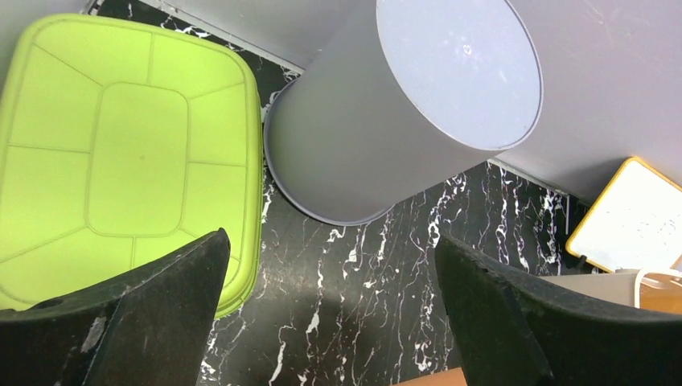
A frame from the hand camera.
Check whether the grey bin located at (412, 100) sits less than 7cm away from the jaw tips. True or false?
false

